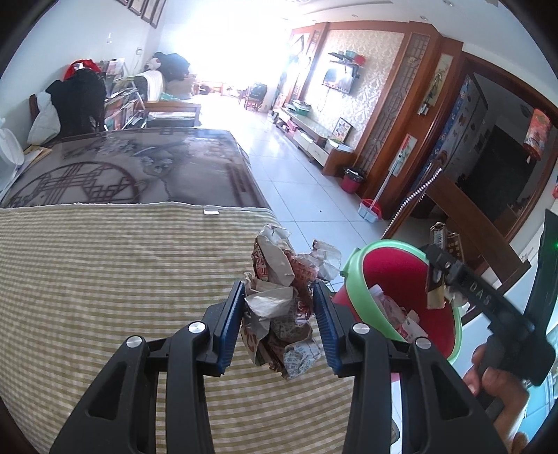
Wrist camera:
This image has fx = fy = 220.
Tell me which of the dark patterned tabletop at (132, 168) and the spot at (283, 304) sits nearer to the lens. Tell me briefly. Answer: the spot at (283, 304)
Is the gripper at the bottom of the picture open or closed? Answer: The gripper is open, with its two black jaws apart.
If I'm looking through this camera, how far away is the spot at pixel (240, 93), in mm? Tell me briefly. Answer: Approximately 4244 mm.
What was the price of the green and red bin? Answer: The price of the bin cannot be determined from the photo.
Give me the range from the camera to the striped green-and-cream cloth at (104, 279). [mm] Tell me briefly. Answer: Estimated at 198 mm.
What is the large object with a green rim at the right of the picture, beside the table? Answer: It is a round bin or tub with a red interior.
Check whether the spot at pixel (300, 320) lies at a greater depth than the spot at pixel (187, 159). Return a boolean. Answer: false
